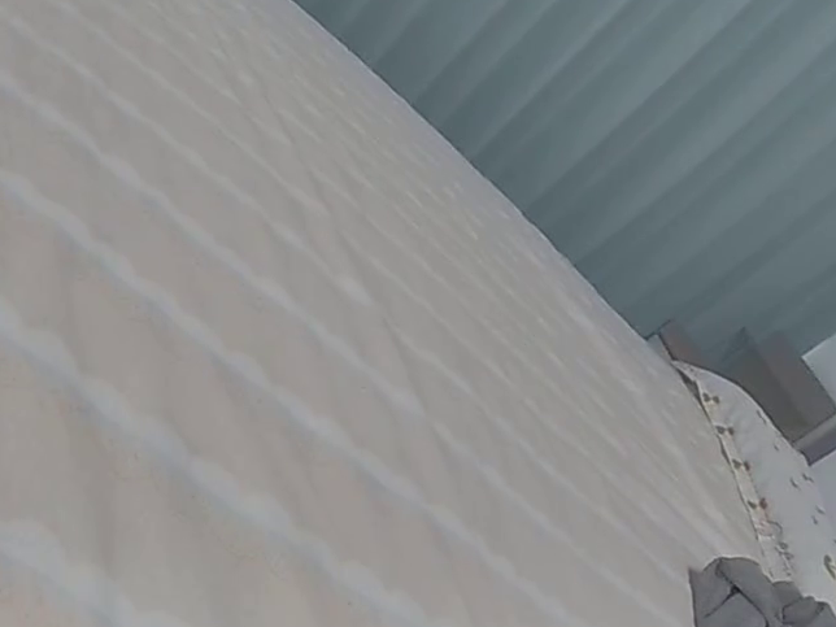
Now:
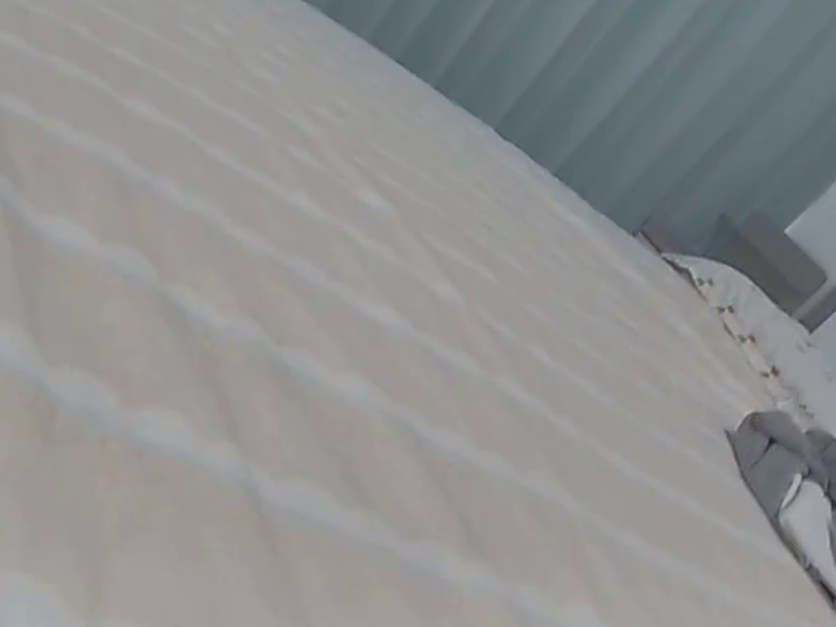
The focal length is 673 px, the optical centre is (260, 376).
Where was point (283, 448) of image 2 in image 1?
[156, 575]
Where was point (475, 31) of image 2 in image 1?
[524, 109]
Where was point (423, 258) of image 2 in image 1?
[390, 363]
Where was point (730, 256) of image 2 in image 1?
[741, 375]
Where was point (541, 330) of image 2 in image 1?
[505, 450]
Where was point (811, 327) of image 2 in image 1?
[812, 460]
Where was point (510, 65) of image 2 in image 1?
[553, 148]
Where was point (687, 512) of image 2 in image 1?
out of view
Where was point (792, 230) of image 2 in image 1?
[810, 357]
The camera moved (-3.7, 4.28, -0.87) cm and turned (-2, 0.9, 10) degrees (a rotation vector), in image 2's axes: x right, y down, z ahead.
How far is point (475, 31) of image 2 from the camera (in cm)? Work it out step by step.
Same point in image 1: (524, 109)
Lens distortion: too large to triangulate
Depth ~ 135.5 cm
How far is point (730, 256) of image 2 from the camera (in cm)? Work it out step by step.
Same point in image 1: (741, 375)
Lens distortion: too large to triangulate
Depth ~ 164.7 cm
